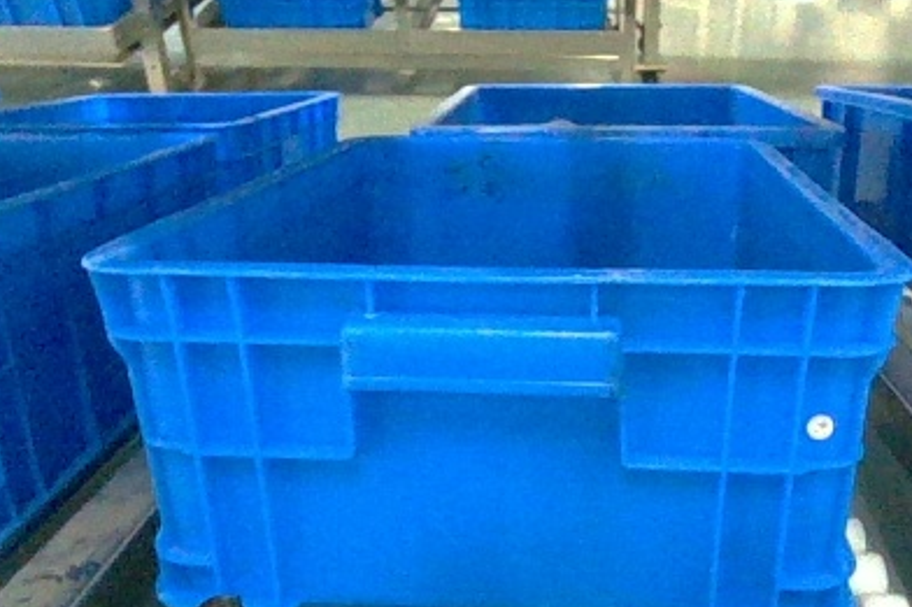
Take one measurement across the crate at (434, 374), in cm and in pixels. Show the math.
Physical size ~ 28.8 cm
Endpoints: (126, 360), (865, 395)
Size in the image = sqrt((865 - 126)**2 + (395 - 360)**2) = 740 px
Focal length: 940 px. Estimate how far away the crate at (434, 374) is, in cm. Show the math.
Distance from the camera = focal length * physical size / size in the image = 940 * 28.8 / 740 = 36.6 cm
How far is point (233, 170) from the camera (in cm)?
79.6
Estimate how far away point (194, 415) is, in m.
0.373
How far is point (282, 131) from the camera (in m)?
0.922
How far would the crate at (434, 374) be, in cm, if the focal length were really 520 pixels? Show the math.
Distance from the camera = focal length * physical size / size in the image = 520 * 28.8 / 740 = 20.2 cm
